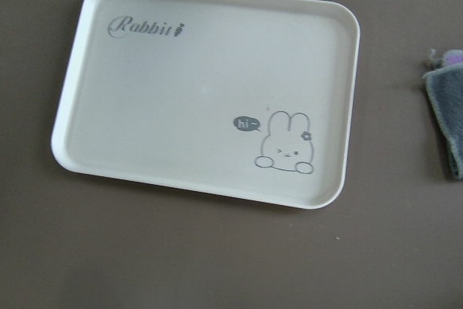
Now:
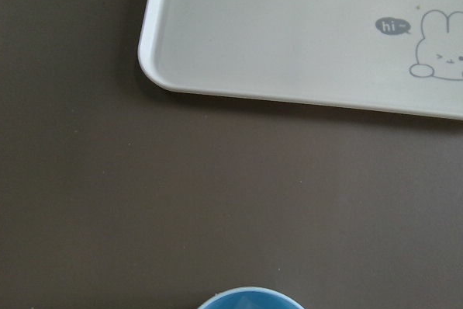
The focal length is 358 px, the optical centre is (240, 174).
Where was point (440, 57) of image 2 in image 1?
[280, 151]
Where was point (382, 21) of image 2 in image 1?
[239, 119]
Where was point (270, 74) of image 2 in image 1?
[149, 160]
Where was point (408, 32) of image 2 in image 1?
[258, 129]
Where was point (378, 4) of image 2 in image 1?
[237, 105]
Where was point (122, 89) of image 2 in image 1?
[41, 168]
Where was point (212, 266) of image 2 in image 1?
[95, 306]
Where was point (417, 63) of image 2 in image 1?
[261, 155]
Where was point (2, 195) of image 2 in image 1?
out of view
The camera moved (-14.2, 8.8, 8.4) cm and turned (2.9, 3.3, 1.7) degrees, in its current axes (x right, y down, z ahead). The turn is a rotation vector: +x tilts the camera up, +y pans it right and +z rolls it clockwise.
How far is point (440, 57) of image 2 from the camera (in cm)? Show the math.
Match in image 1: (280, 151)
Lens distortion: small
Corrected for the turn = (280, 151) rotated by (-2.9, -3.3, -1.7) degrees = (259, 168)
Disparity in x = 259 - 440 = -181 px
Pixels from centre = 259 - 240 = 19 px
Depth = (focal length * move right - pixels from centre * move ahead) / disparity = (358 * (-14.2) - 19 * 8.4) / (-181) = (-5083.6 - 159.6) / (-181) = -5243.2 / (-181) = 29.0 cm
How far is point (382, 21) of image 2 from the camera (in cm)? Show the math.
Match in image 1: (239, 119)
Lens distortion: small
Corrected for the turn = (239, 119) rotated by (-2.9, -3.3, -1.7) degrees = (217, 138)
Disparity in x = 217 - 382 = -165 px
Pixels from centre = 217 - 240 = -23 px
Depth = (focal length * move right - pixels from centre * move ahead) / disparity = (358 * (-14.2) - (-23) * 8.4) / (-165) = (-5083.6 - (-193.2)) / (-165) = -4890.4 / (-165) = 29.6 cm
